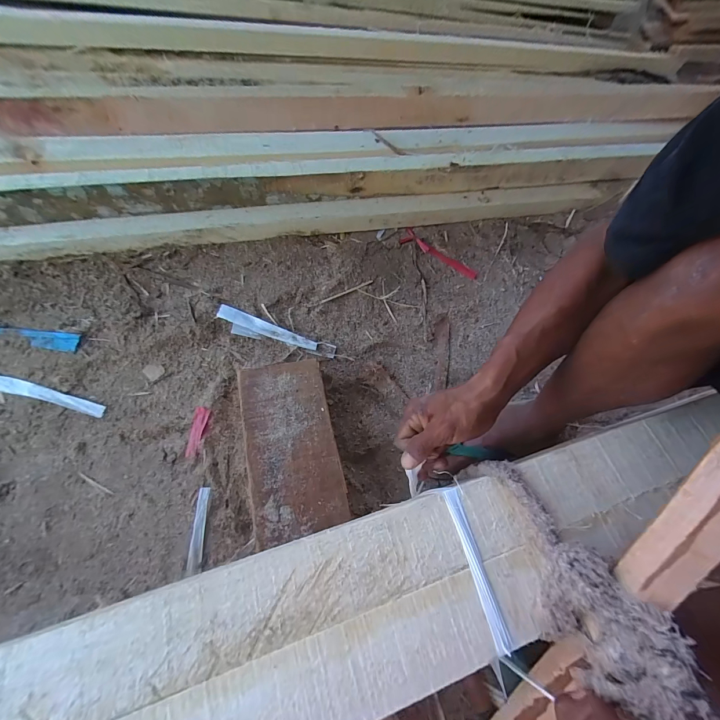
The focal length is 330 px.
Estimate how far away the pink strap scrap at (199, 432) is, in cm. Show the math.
Endpoints: (204, 406), (188, 458)
Physical size ≈ 8.3 cm
Apparent size = √((204 - 188)² + (458 - 406)²) = 54 px
Distance = focal length · physical size / apparent size = 330 · 8.3 / 54 = 50.7 cm
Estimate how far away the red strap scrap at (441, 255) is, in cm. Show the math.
Endpoints: (401, 238), (476, 277)
Physical size ≈ 18.9 cm
Apparent size = √((476 - 401)² + (277 - 238)²) = 85 px
Distance = focal length · physical size / apparent size = 330 · 18.9 / 85 = 73.4 cm
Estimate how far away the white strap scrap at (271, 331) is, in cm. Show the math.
Endpoints: (216, 314), (333, 358)
Physical size ≈ 22.2 cm
Apparent size = √((333 - 216)² + (358 - 314)²) = 125 px
Distance = focal length · physical size / apparent size = 330 · 22.2 / 125 = 58.6 cm
